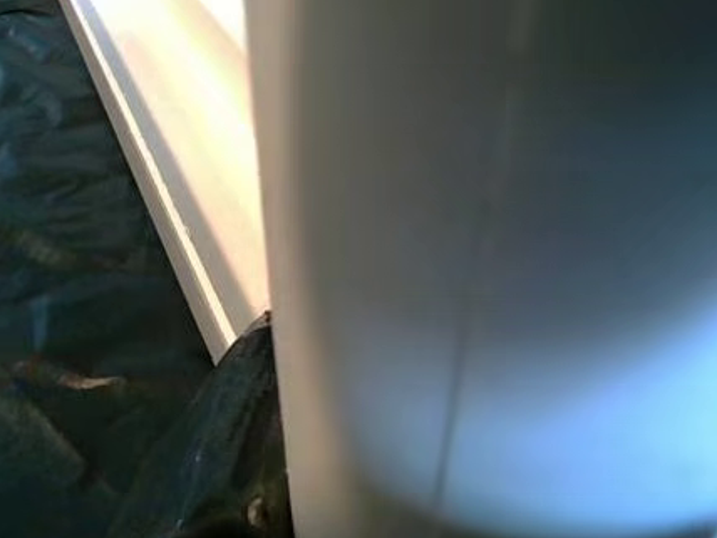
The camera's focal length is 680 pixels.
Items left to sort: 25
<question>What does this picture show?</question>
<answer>A blurry, smooth grey-blue surface fills the right side up close, with a brightly lit pale board or ledge and dark, crumpled-looking material on the left.</answer>
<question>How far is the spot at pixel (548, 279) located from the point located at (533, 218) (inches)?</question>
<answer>0.2 inches</answer>
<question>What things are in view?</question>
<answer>A large blurry grey-blue surface, a pale sunlit board or ledge, dark wrinkled material, and a dark object at the bottom.</answer>
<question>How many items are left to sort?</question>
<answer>25 items</answer>
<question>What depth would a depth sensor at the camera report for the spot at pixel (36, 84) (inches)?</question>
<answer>10.9 inches</answer>
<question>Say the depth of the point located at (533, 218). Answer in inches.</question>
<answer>2.0 inches</answer>
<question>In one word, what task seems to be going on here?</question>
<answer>Unclear</answer>
